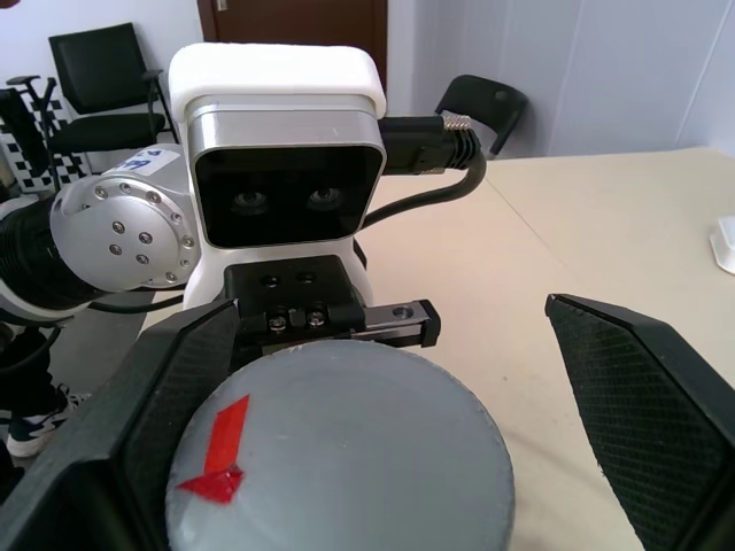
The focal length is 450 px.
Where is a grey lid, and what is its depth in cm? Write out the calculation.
Pixel: (369, 452)
Edges: (179, 445), (504, 445)
Size in the image = 504 − 179 = 325 px
Physical size ≈ 5.0 cm
Distance from the camera = focal length × physical size ÷ size in the image = 450 × 5.0 ÷ 325 = 6.9 cm
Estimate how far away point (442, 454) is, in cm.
6.7
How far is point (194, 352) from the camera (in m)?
0.071
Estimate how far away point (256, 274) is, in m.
0.134
